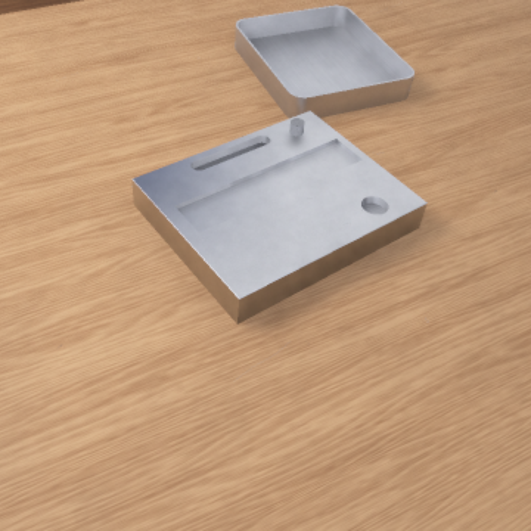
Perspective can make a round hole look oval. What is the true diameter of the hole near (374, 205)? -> 0.8 inches
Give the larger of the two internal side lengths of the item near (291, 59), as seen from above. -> 5.4 inches
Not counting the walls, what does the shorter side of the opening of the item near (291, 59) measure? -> 4.7 inches
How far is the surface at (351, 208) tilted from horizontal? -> 0 degrees
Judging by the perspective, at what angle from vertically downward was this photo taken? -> 43 degrees
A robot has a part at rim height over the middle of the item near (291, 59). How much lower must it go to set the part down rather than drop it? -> 0.8 inches
